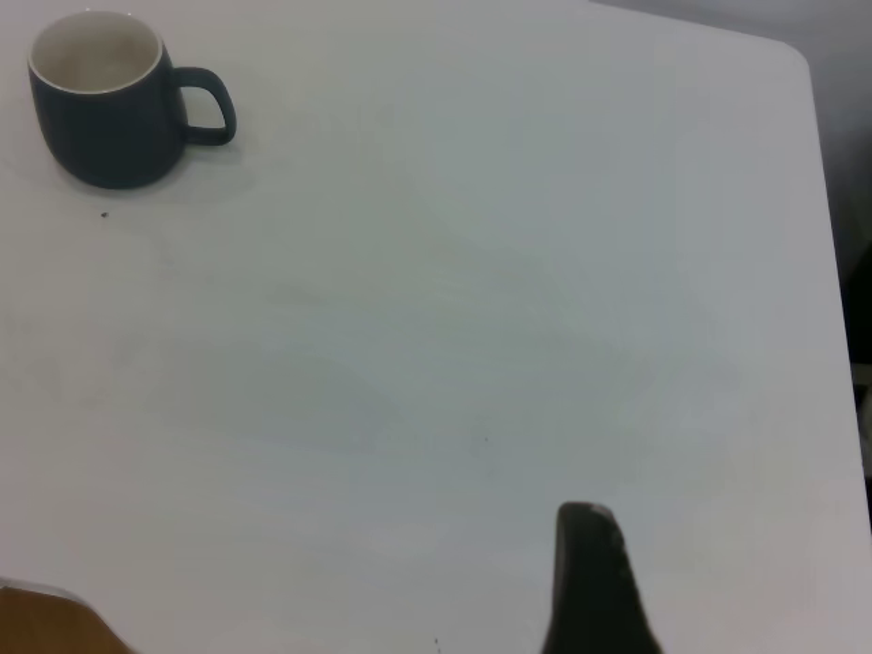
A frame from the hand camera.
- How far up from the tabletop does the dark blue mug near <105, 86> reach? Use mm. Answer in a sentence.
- The dark blue mug near <105, 86> stands 89 millimeters high.
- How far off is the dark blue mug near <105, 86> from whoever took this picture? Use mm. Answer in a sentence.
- The distance between the lens and the dark blue mug near <105, 86> is 568 millimeters.
